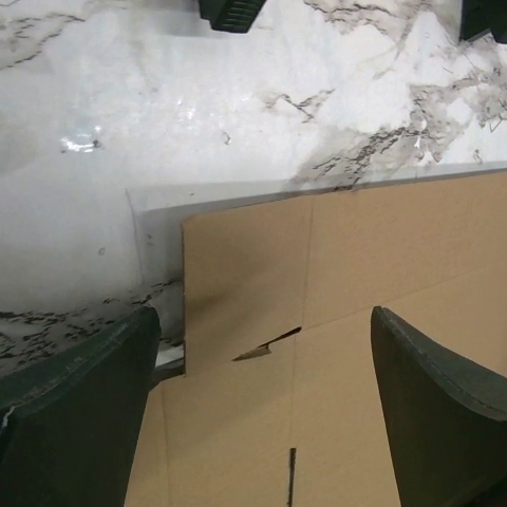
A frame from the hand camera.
Question: To blur out the part of the cardboard at (463, 250) for privacy, which half of the image can stay sharp, left or right?
Answer: Left

Question: Rotating the image by a full turn, which half holds the cardboard at (463, 250), left or right?
Answer: Right

